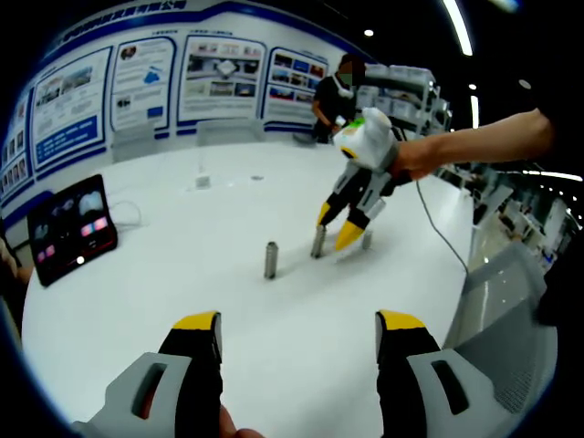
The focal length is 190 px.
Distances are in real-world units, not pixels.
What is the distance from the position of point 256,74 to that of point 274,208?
7.062 ft

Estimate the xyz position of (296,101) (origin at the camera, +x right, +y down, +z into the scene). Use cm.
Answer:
(1.3, -162.2, 221.1)

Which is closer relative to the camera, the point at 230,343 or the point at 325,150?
the point at 230,343

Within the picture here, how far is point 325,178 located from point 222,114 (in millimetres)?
1792

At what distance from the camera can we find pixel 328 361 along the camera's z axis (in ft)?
0.539

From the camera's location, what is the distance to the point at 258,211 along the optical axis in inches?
15.93

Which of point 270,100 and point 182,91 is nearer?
point 182,91

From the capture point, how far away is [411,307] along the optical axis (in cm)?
23.1

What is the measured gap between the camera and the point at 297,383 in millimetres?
141

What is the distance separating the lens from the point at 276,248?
0.232 m

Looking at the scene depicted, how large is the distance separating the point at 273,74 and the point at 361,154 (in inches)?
92.45

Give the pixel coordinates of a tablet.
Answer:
(73, 229)

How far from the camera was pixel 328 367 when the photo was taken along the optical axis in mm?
159

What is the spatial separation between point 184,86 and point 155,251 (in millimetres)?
2001

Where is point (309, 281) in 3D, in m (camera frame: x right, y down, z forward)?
(0.020, 0.081, 0.262)

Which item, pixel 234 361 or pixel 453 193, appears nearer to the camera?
pixel 234 361

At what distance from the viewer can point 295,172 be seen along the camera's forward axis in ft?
2.196

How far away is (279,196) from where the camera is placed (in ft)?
1.573
